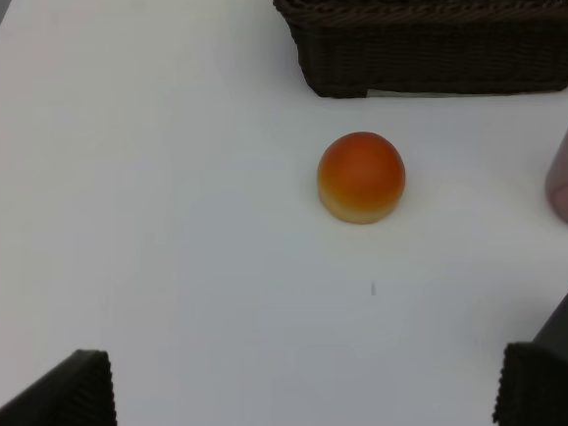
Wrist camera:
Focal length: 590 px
(1) Is the surface at (398,338) nearer the camera than the surface at (210,150), or is it the reverse?
Solution: the surface at (398,338)
(2) What's the camera's distance to the surface at (125,236)? No need to be exact.
Solution: about 444 millimetres
(3) hey which is further back, the surface at (273,148) or the surface at (289,311)
Solution: the surface at (273,148)
(4) How far off is the surface at (296,415) from whoever took this picture? No need to be exact.
Solution: about 368 millimetres
(5) In this image, is the surface at (322,394) over 900 millimetres away from the camera? (Y/N)
Solution: N
(6) Report the point-to-point distance between the surface at (273,148) and the surface at (289,311). No need to be exact.
Solution: about 150 millimetres
(7) Straight-line distance, the surface at (398,338) to the surface at (296,415)? No need to be exact.
Solution: about 86 millimetres
(8) Taking depth into account, what's the distance between the surface at (322,394) and the surface at (210,150)? No need to be exact.
Solution: about 221 millimetres
